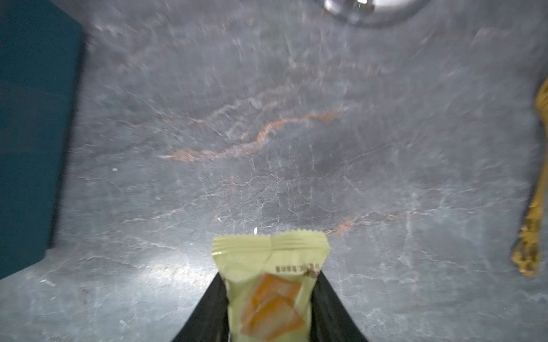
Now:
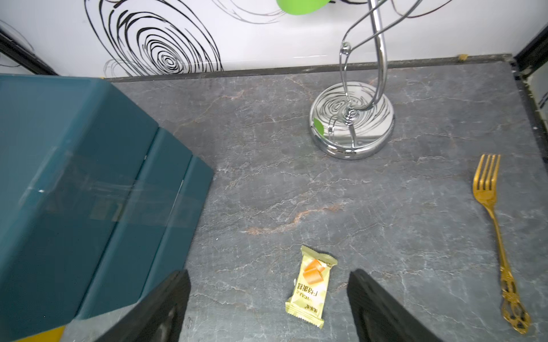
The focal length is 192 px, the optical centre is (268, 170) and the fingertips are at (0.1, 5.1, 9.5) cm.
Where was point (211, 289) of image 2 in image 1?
[116, 249]
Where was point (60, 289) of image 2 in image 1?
out of view
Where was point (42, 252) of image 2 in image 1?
out of view
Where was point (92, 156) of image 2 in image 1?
out of view
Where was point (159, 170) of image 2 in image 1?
out of view
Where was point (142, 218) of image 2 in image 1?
out of view
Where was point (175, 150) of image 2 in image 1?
out of view
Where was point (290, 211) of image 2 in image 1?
[251, 120]
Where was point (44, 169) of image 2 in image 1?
out of view
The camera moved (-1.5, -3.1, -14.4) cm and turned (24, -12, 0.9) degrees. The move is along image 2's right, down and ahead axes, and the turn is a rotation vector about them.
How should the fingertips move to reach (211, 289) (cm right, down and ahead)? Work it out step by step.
Match in image 1: (116, 249)
Lens distortion: small
Corrected for the turn = (116, 249) rotated by (-24, 12, -0.9) degrees = (142, 349)
Shift in x = 142 - 211 = -69 px
Pixels from centre = 142 - 268 = -126 px
Depth = (focal length * move right - pixels from centre * move ahead) / shift = (192 * (-1.5) - (-126) * (-14.4)) / (-69) = (-288 - 1814.4) / (-69) = -2102.4 / (-69) = 30.5 cm
Right of the camera ~ -9.1 cm
Down from the camera ~ 17.9 cm
Offset = (right, down, depth) - fingertips = (-9.1, 17.9, 30.5) - (0.1, 5.1, 9.5) = (-9.2, 12.8, 21.0) cm
Between the fingers? no
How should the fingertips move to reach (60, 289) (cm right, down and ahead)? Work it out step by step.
Match in image 1: out of view, so can't triangulate
Depth ~ 16.4 cm
Right of the camera ~ -17.9 cm
Down from the camera ~ 9.6 cm
Offset = (right, down, depth) - fingertips = (-17.9, 9.6, 16.4) - (0.1, 5.1, 9.5) = (-18.0, 4.5, 6.9) cm
Between the fingers? no
